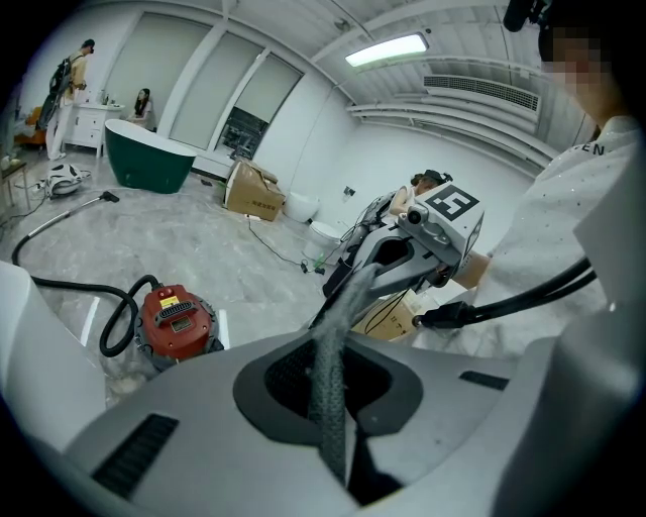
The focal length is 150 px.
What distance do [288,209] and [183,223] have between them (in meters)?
1.905

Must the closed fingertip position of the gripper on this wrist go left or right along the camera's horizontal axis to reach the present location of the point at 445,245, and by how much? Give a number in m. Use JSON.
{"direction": "right", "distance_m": 0.140}

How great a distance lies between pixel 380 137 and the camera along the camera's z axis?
2.272 meters

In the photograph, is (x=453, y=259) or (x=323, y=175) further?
(x=323, y=175)

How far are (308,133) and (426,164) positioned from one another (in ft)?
7.298

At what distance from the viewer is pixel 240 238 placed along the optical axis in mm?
1534

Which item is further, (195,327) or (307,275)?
(307,275)

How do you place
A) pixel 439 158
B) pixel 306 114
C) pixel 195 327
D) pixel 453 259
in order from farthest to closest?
pixel 306 114 > pixel 439 158 > pixel 195 327 > pixel 453 259

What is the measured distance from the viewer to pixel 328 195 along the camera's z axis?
2.957m

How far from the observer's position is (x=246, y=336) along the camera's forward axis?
2.695 feet

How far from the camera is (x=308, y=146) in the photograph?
8.837ft

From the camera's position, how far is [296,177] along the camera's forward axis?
2.996 metres

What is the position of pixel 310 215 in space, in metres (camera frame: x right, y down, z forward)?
(-0.209, -0.811, 3.006)

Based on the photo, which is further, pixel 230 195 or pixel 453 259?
pixel 230 195

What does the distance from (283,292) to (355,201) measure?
6.377 feet

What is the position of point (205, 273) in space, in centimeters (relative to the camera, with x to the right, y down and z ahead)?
(-85.6, 13.0, 97.2)

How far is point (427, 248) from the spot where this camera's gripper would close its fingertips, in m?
0.147

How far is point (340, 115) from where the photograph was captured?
2.481 meters

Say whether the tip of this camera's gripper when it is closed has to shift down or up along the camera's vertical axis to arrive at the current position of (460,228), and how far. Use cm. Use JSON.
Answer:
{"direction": "up", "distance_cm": 8.4}

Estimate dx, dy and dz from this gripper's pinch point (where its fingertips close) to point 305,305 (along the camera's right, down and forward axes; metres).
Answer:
(-0.147, 0.396, 1.222)

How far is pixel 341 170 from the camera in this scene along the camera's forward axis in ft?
9.252

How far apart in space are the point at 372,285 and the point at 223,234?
166.6 cm

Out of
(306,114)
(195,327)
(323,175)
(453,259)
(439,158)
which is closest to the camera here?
(453,259)

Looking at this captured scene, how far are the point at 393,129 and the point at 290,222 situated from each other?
2524 millimetres

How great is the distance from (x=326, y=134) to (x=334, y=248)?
2492 millimetres

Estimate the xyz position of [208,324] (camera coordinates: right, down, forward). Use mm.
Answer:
(-361, 222, 401)

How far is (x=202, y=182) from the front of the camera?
1.981 metres
